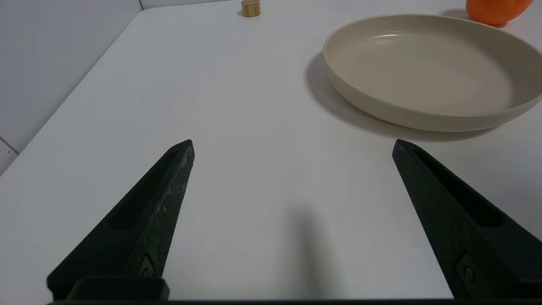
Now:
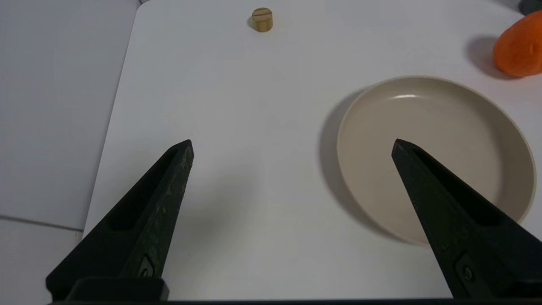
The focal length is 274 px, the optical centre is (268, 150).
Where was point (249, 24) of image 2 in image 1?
[239, 14]
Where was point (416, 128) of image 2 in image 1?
[406, 55]
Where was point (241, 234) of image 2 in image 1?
[217, 143]
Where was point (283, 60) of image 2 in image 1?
[270, 29]
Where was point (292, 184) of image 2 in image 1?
[278, 101]
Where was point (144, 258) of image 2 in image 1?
on the gripper
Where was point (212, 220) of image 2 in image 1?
[183, 134]
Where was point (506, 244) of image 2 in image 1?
on the gripper
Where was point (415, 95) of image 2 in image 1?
[399, 35]
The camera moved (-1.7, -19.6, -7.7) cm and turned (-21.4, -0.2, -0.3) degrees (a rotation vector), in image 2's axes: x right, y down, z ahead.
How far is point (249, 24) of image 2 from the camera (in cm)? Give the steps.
Match in image 1: (239, 14)
Lens distortion: small
Without the rotation = (239, 14) rotated by (21.4, 0.2, 0.3) degrees = (232, -152)
Parallax in y = -152 - 24 = -176 px
Pixels from centre = -152 - 150 = -302 px
Depth = (focal length * move down - pixels from centre * move ahead) / parallax = (274 * (-19.6) - (-302) * (-7.7)) / (-176) = (-5370.4 - 2325.4) / (-176) = -7695.8 / (-176) = 43.7 cm
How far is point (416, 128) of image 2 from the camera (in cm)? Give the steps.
Match in image 1: (406, 55)
Lens distortion: small
Without the rotation = (406, 55) rotated by (21.4, 0.2, 0.3) degrees = (442, -84)
Parallax in y = -84 - 128 = -212 px
Pixels from centre = -84 - 150 = -234 px
Depth = (focal length * move down - pixels from centre * move ahead) / parallax = (274 * (-19.6) - (-234) * (-7.7)) / (-212) = (-5370.4 - 1801.8) / (-212) = -7172.2 / (-212) = 33.8 cm
